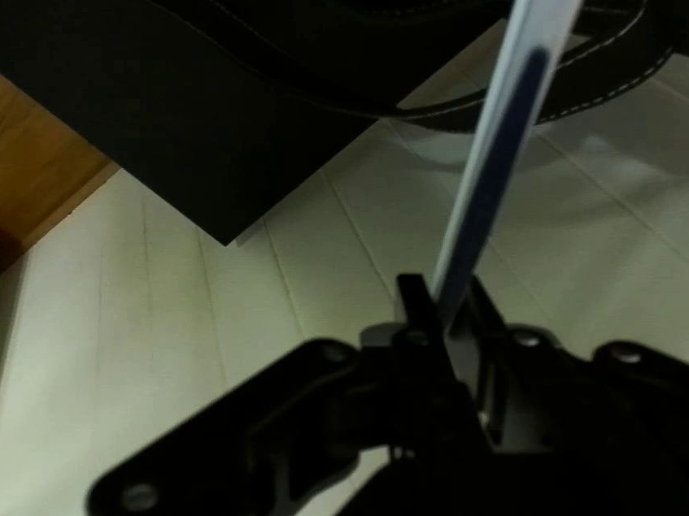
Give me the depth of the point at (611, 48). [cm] 24.4cm
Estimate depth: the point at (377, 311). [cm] 45.8cm
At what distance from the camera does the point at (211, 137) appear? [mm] 511mm
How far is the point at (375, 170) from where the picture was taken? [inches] 21.8in
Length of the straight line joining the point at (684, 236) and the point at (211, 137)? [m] 0.362m
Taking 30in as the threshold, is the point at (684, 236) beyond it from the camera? no
